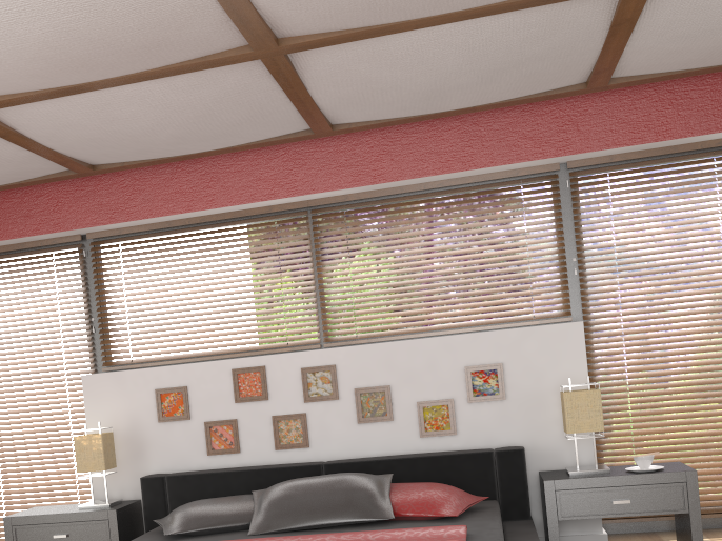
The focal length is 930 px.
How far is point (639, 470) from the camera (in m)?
4.626
